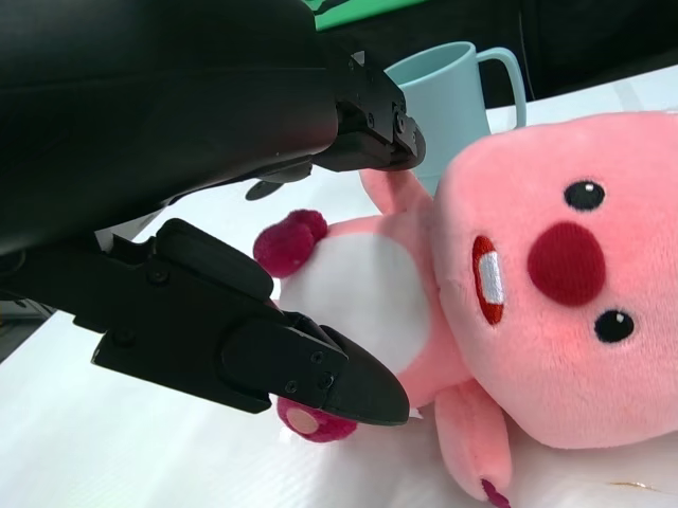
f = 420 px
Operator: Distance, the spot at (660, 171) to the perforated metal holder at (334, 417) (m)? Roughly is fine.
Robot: not found
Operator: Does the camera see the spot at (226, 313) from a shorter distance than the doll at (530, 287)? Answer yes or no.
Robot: yes
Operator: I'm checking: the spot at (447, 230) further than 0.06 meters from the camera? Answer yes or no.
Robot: yes
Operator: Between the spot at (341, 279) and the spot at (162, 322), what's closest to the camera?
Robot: spot at (162, 322)
